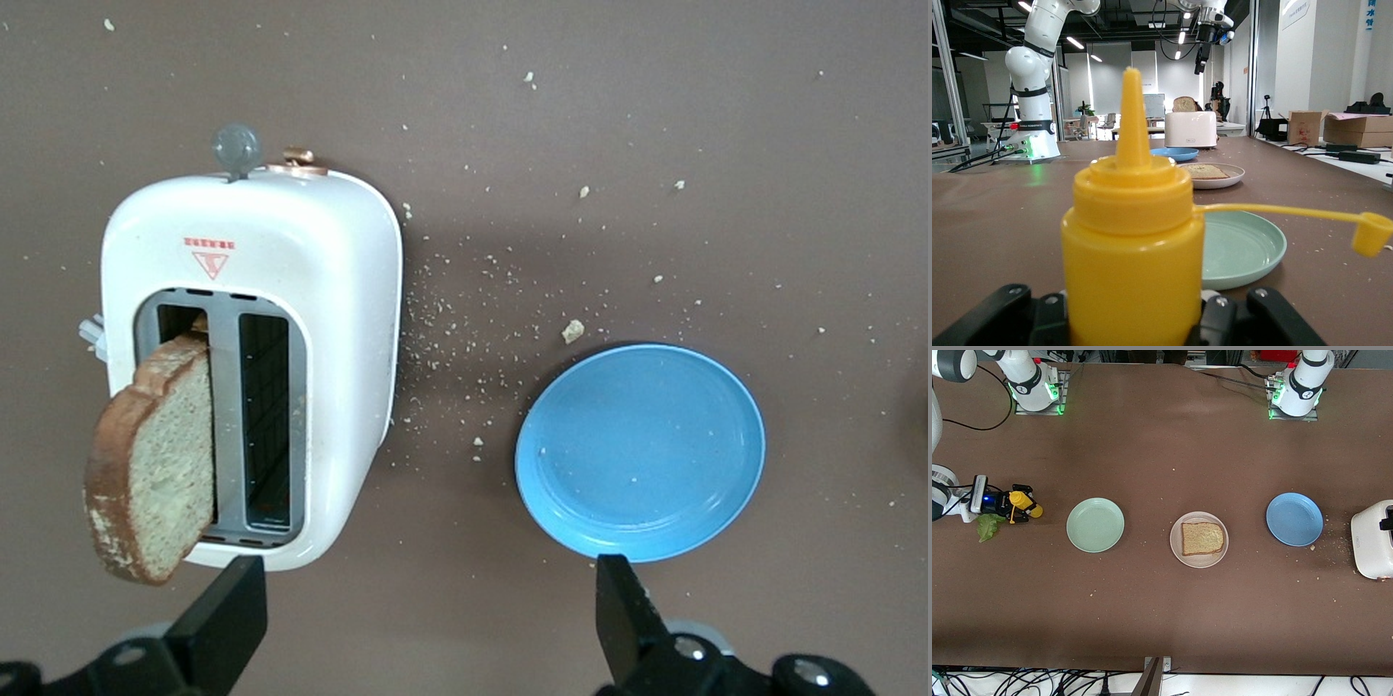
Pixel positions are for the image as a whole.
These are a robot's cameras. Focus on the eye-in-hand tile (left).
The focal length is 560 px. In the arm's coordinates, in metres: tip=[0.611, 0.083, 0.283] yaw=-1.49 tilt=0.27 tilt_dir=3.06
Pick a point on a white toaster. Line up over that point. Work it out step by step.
White toaster: at (312, 290)
Spot straight below the gripper: (471, 302)
Offset right in the image ~ -0.069 m
Offset up in the image ~ 0.051 m
Image right, in the arm's axes = (cos(yaw), sin(yaw)) = (cos(-1.49), sin(-1.49)) = (0.081, -0.997)
Image up, in the arm's axes = (-sin(yaw), cos(yaw)) = (0.997, 0.081)
Move = offset right * image right + offset up * image up = -0.069 * (0.081, -0.997) + 0.051 * (0.997, 0.081) = (0.045, 0.073) m
Goal = tip + move = (0.611, 0.083) + (0.045, 0.073) = (0.656, 0.156) m
Length of the move = sqrt(0.045**2 + 0.073**2) = 0.086 m
Lined up to begin with (within 0.02 m)? 0.086 >= 0.02, so no
